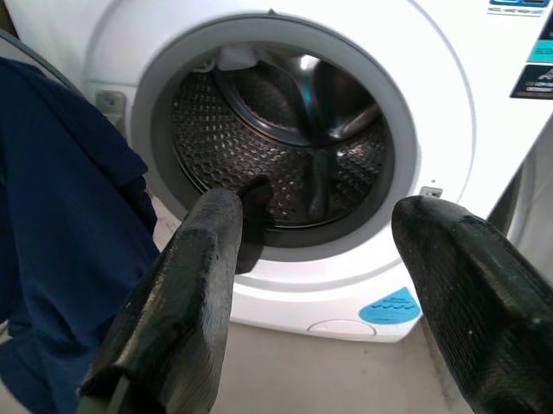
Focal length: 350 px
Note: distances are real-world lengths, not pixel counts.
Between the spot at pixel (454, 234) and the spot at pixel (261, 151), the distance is 0.612 m.
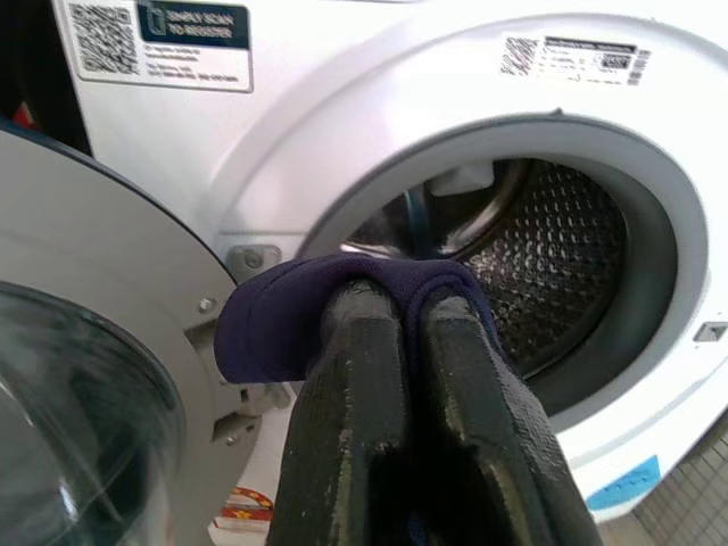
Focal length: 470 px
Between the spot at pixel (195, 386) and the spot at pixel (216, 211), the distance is 0.113 m.
